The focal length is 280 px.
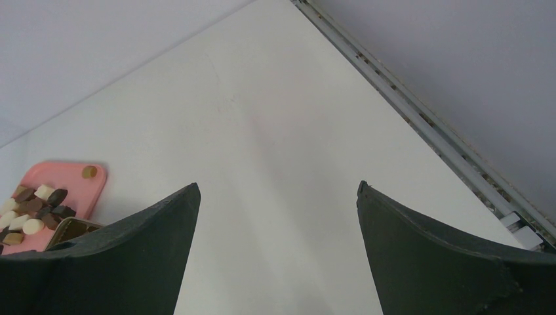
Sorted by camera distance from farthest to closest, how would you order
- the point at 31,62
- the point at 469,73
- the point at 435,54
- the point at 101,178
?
1. the point at 31,62
2. the point at 101,178
3. the point at 435,54
4. the point at 469,73

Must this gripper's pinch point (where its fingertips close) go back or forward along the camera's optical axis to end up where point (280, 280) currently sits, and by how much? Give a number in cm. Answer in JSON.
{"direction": "forward", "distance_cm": 21.0}

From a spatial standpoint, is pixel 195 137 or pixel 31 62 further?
pixel 31 62

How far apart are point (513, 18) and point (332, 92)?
0.247 meters

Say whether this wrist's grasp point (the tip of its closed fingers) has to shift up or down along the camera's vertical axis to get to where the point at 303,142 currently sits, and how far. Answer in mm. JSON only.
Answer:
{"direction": "up", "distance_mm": 41}

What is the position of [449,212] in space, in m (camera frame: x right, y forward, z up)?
(0.206, 0.342, -0.067)

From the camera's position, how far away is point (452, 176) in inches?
14.17

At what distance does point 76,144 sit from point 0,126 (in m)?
0.210

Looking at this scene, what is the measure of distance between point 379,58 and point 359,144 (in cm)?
19.3

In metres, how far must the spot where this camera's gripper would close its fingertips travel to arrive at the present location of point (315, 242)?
0.244

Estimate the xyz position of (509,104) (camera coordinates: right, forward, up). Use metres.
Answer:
(0.262, 0.320, 0.061)

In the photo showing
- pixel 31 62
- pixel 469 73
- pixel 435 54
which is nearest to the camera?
pixel 469 73

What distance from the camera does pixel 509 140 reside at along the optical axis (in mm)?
346

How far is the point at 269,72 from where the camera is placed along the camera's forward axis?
0.534 metres

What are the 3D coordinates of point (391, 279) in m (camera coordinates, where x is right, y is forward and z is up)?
(0.041, 0.104, -0.045)

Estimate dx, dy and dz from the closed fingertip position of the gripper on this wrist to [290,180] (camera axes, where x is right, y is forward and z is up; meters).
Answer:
(0.017, 0.270, -0.017)

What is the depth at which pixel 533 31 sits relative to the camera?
0.260m

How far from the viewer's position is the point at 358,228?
362 millimetres

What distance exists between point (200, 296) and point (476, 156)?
429mm

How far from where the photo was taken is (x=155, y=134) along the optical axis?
0.543 metres

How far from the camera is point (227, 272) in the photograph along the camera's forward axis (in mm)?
383

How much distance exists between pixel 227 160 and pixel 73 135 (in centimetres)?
40.1

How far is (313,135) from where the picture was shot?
44.4cm

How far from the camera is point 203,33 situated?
2.130 feet

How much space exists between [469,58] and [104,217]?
59.8 centimetres

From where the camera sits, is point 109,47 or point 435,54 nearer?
point 435,54

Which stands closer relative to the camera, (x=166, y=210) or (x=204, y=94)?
(x=166, y=210)
